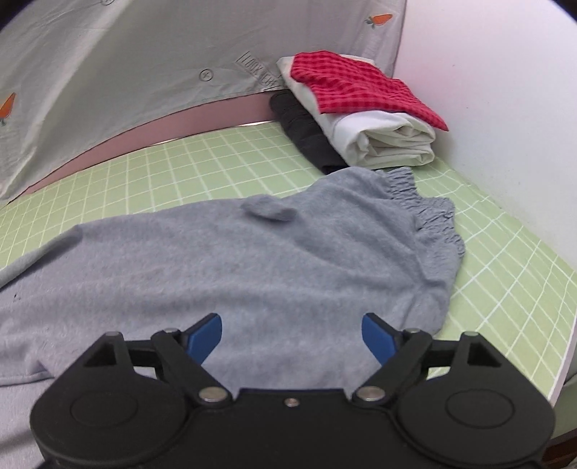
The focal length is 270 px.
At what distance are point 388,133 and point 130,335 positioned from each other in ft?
1.38

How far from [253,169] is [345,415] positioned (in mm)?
402

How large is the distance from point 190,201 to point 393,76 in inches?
22.19

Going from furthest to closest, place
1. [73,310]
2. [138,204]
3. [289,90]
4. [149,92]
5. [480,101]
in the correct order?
1. [289,90]
2. [149,92]
3. [480,101]
4. [138,204]
5. [73,310]

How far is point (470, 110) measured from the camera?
39.8cm

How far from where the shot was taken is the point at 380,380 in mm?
61

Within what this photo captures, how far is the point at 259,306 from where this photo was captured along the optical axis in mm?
210

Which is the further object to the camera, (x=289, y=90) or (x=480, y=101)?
(x=289, y=90)

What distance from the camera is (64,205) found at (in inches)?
12.74

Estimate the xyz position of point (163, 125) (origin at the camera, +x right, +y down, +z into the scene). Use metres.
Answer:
(-0.269, -0.259, 0.465)

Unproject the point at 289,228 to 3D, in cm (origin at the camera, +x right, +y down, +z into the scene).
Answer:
(-0.5, -2.3, 28.4)

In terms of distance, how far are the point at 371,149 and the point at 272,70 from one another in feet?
1.07

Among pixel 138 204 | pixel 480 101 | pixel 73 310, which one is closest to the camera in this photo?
pixel 73 310

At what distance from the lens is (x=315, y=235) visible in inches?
10.58

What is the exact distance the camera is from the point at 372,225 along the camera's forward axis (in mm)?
288

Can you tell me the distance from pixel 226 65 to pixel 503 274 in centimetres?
63.3

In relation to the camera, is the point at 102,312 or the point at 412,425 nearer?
the point at 412,425

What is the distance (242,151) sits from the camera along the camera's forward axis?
452mm

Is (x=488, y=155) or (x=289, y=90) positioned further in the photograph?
(x=289, y=90)

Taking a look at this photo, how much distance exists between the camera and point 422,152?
1.406ft

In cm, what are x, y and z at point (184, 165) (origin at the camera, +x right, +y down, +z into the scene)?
(-18.4, -14.2, 41.0)

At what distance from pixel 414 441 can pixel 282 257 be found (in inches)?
8.74

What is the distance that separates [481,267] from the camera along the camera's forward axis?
0.971ft
